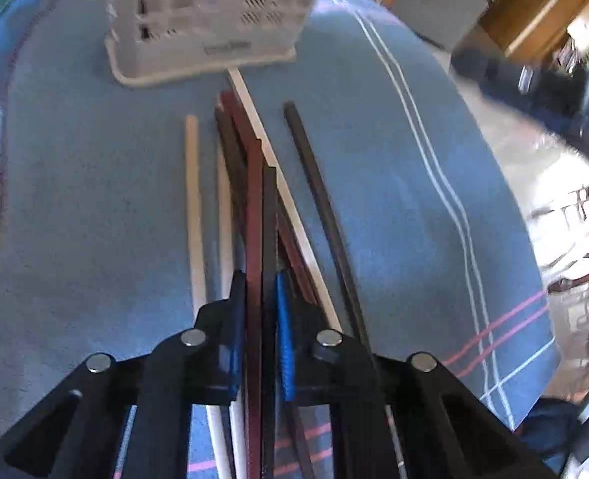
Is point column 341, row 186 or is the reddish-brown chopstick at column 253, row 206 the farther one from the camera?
Point column 341, row 186
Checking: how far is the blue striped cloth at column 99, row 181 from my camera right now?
13cm
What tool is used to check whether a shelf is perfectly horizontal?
A spirit level
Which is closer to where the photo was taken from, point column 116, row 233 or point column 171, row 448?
Point column 171, row 448
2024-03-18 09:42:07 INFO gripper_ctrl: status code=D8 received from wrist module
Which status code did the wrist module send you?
D8
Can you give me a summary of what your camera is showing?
A black gripper is above a blue-grey surface with white and pink lines, with thin sticks between its fingers. More sticks in pale, reddish-brown and dark colours lie on the surface. A whitish container stands at the top, and the background on the right is blurry.
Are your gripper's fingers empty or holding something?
They are holding thin sticks between them.
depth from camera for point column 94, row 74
14cm
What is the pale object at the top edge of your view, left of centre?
A whitish container
